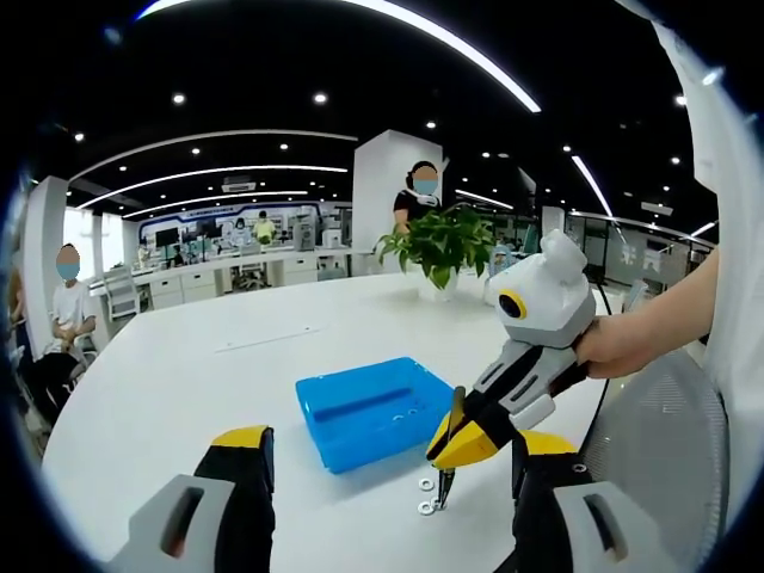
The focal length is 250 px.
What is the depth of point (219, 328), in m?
0.555
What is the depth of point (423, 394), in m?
0.330
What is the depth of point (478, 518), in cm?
16.1
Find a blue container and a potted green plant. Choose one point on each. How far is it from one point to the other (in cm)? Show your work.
Blue container: at (367, 412), depth ~ 31.2 cm
Potted green plant: at (449, 239), depth ~ 71.4 cm
Offset across the image ~ 39.4 cm
Depth offset = 71.4 - 31.2 = 40.2 cm
Total distance = sqrt(offset across the image**2 + depth offset**2) = sqrt(39.4**2 + 40.2**2) = 56.3 cm
